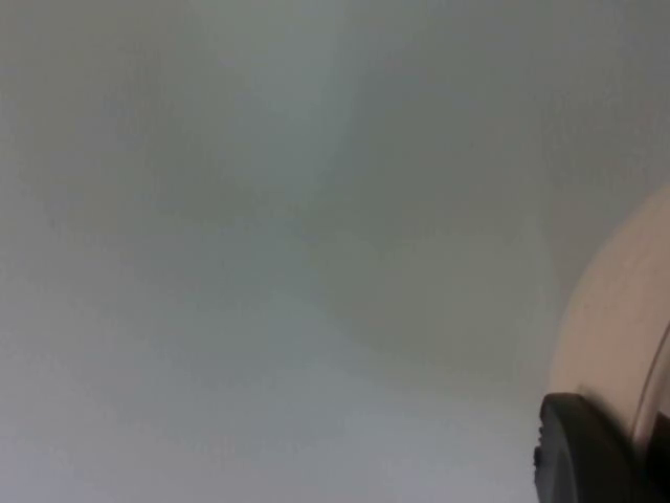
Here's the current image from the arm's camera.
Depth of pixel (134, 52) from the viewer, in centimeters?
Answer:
19.2 centimeters
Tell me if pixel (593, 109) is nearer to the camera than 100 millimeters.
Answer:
no
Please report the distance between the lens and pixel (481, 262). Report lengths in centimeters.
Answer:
21.4 centimeters
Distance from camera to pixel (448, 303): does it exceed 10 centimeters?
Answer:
yes
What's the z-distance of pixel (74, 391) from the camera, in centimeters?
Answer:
20.1 centimeters
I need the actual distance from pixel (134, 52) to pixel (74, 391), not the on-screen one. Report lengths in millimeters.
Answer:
105 millimeters
